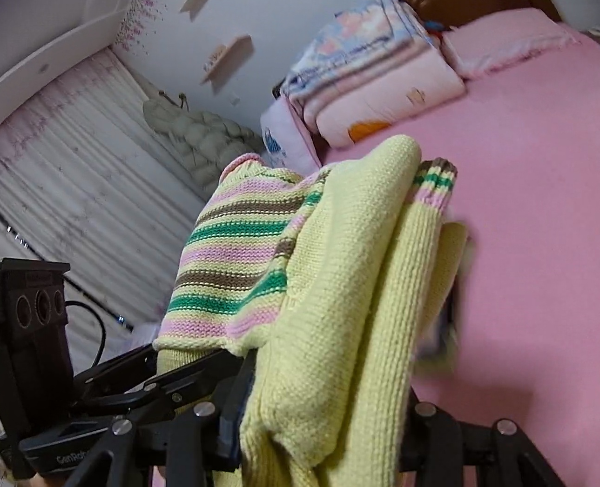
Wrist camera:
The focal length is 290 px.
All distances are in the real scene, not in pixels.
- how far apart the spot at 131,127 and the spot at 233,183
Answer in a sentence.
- The Euclidean distance from the spot at 131,127 to the spot at 233,183 measures 211.5 centimeters.
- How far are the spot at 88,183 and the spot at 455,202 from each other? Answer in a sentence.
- The distance from the spot at 88,183 to the spot at 455,202 is 198.7 centimeters.
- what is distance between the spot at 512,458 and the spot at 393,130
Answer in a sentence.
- Going straight from the spot at 512,458 to the spot at 393,130 covers 111.4 centimeters.
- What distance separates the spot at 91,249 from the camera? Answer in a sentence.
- Along the camera's viewing axis, the spot at 91,249 is 143.6 centimeters out.
